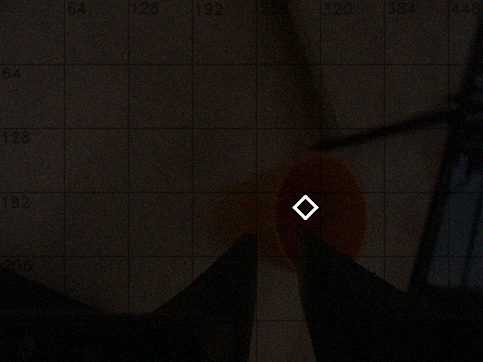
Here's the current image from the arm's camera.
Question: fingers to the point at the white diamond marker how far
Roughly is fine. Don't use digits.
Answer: Five inches

